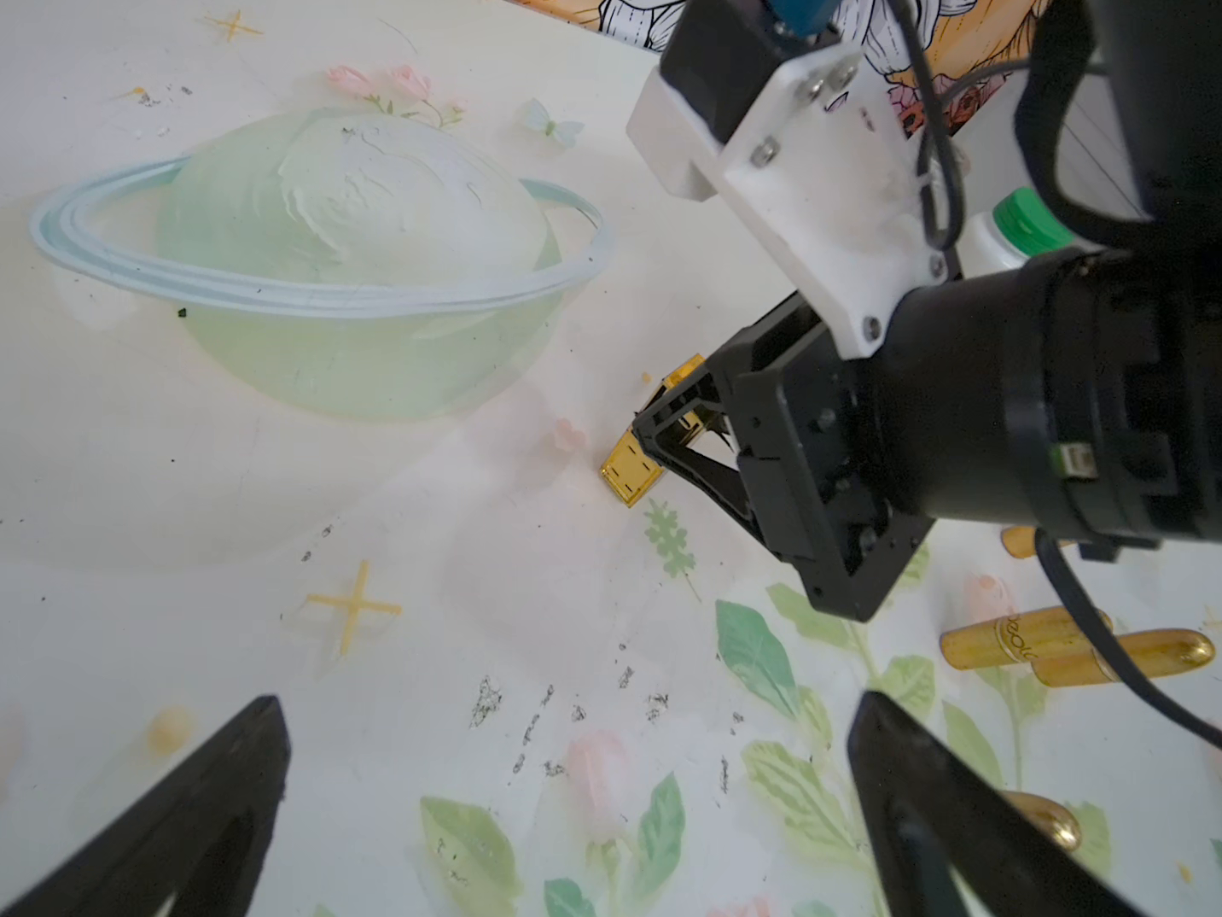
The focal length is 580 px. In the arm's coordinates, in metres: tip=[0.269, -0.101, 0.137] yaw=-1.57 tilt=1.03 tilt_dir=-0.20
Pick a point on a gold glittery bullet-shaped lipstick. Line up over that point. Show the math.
Gold glittery bullet-shaped lipstick: pixel (1171, 651)
Spot straight below the gripper: (459, 748)
Error right in the image: about 0.308 m
Error up in the image: about 0.036 m
Image right, in the arm's axes = (cos(yaw), sin(yaw)) = (cos(-1.57), sin(-1.57)) = (0.001, -1.000)
Image up, in the arm's axes = (-sin(yaw), cos(yaw)) = (1.000, 0.001)
Move = error right * image right + error up * image up = 0.308 * (0.001, -1.000) + 0.036 * (1.000, 0.001) = (0.036, -0.308) m
Goal = tip + move = (0.269, -0.101) + (0.036, -0.308) = (0.305, -0.409) m
Length of the move = sqrt(0.036^2 + (-0.308)^2) = 0.310 m
Lined up to begin with (within 0.02 m)? 0.310 >= 0.02, so no
